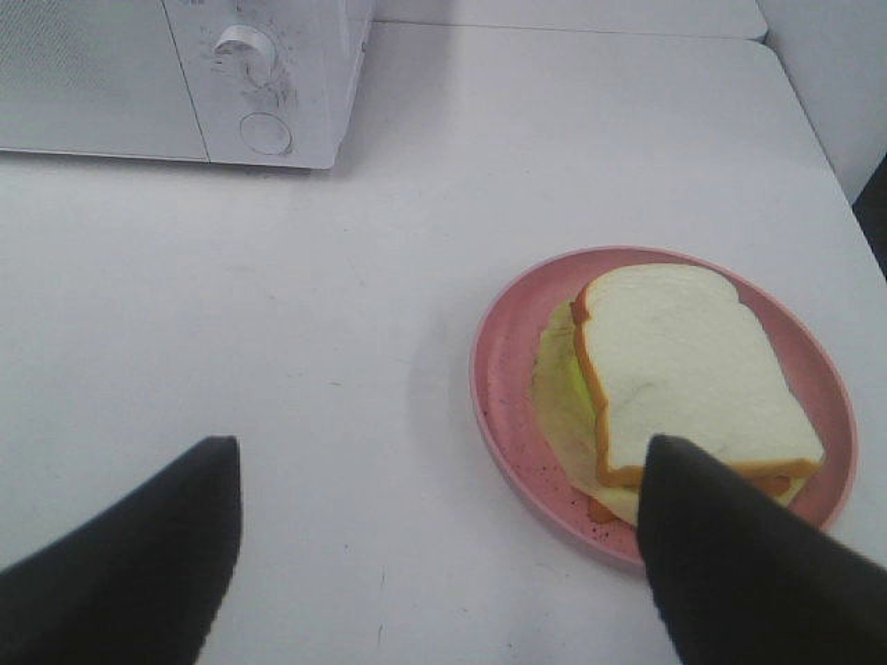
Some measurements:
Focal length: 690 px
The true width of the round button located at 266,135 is 35 mm.
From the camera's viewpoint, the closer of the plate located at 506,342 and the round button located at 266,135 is the plate.
